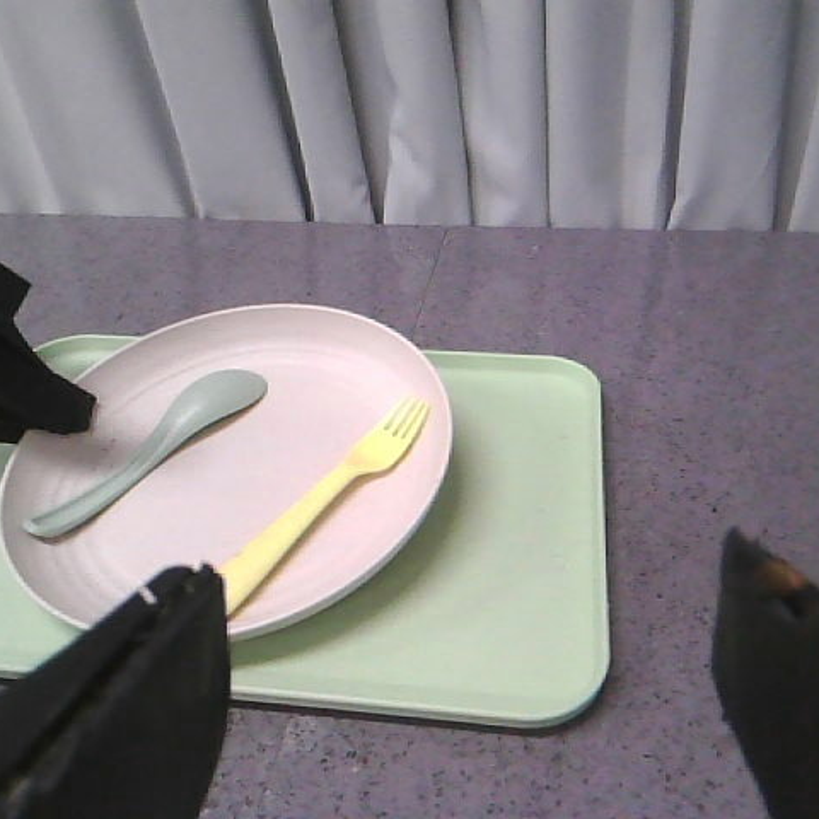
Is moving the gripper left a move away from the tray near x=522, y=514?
Yes

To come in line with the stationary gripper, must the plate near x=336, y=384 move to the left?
No

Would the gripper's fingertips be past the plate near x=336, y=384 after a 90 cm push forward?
Yes

